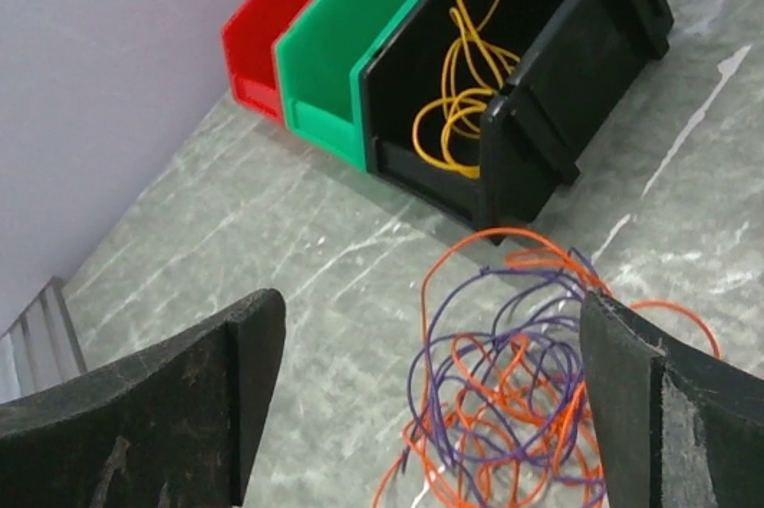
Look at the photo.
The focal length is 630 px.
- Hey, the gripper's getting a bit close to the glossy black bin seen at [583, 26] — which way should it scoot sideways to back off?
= left
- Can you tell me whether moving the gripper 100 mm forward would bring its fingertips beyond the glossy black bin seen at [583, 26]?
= Nope
